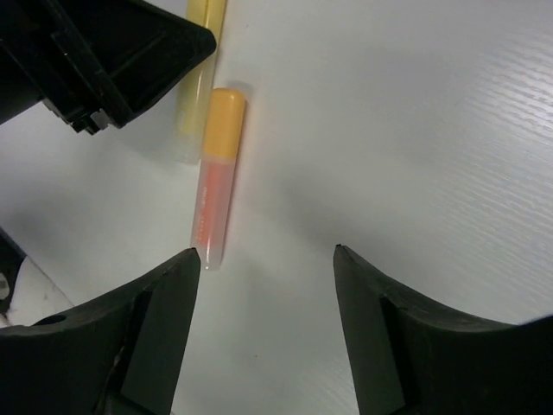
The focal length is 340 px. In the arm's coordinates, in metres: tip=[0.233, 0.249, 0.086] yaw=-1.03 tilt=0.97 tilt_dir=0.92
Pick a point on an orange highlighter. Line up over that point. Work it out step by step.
Orange highlighter: pixel (218, 191)
Spot straight below the gripper: (317, 242)
Error right in the image ≈ -0.059 m
Error up in the image ≈ 0.031 m
Image right, in the arm's axes = (cos(yaw), sin(yaw)) = (cos(-1.03), sin(-1.03)) = (0.515, -0.857)
Image up, in the arm's axes = (-sin(yaw), cos(yaw)) = (0.857, 0.515)
Move = error right × image right + error up × image up = -0.059 × (0.515, -0.857) + 0.031 × (0.857, 0.515) = (-0.004, 0.067) m
Target = tip + move = (0.233, 0.249) + (-0.004, 0.067) = (0.229, 0.316) m
Length of the move = √((-0.004)² + 0.067²) = 0.067 m
Already lined up (within 0.02 m)? 0.067 ≥ 0.02, so no
